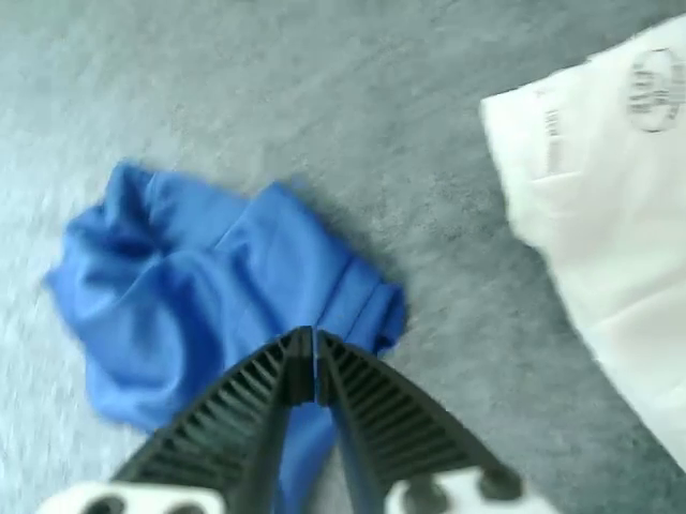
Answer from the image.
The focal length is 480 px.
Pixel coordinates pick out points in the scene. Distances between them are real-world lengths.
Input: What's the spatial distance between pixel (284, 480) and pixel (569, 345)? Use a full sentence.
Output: In the real scene, pixel (284, 480) and pixel (569, 345) are separated by 14.3 centimetres, point to point.
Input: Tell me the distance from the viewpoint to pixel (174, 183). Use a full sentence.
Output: The distance between the camera and pixel (174, 183) comes out to 29.3 centimetres.
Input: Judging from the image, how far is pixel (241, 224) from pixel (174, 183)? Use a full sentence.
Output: Measured in 3D, the distance from pixel (241, 224) to pixel (174, 183) is 6.1 centimetres.
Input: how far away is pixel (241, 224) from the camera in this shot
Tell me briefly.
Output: The picture puts pixel (241, 224) at a depth of 26.3 centimetres.
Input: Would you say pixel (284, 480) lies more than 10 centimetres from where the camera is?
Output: yes
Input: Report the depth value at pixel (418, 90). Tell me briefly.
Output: Looking through the camera, pixel (418, 90) is about 25.7 centimetres away.
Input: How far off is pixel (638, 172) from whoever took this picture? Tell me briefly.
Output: The distance between the lens and pixel (638, 172) is 19.0 centimetres.
